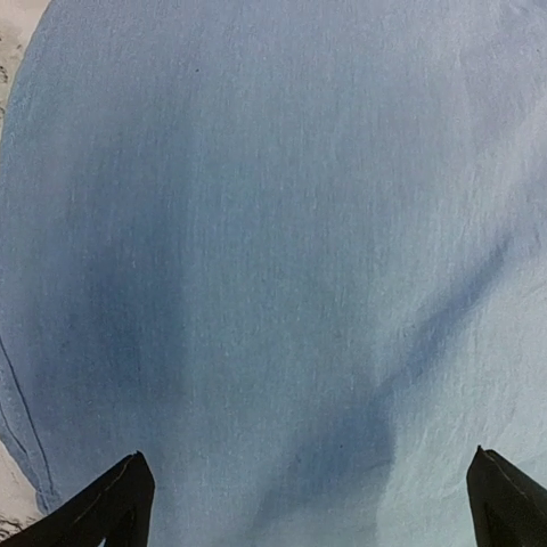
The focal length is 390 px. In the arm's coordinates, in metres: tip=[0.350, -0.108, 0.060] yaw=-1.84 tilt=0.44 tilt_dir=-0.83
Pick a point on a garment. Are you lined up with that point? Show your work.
Garment: pixel (313, 250)
Going straight down, the gripper lands at: (278, 409)
Gap right in the picture ~ 0.016 m
Gap up in the picture ~ 0.062 m
Picture right, in the arm's axes = (cos(yaw), sin(yaw)) = (cos(-1.84), sin(-1.84)) = (-0.266, -0.964)
Picture up, in the arm's axes = (-sin(yaw), cos(yaw)) = (0.964, -0.266)
Move = gap right * picture right + gap up * picture up = 0.016 * (-0.266, -0.964) + 0.062 * (0.964, -0.266) = (0.056, -0.032) m
Goal = tip + move = (0.350, -0.108) + (0.056, -0.032) = (0.406, -0.140) m
Length of the move = sqrt(0.056**2 + (-0.032)**2) = 0.064 m
Lined up (within 0.02 m)? 0.064 >= 0.02, so no
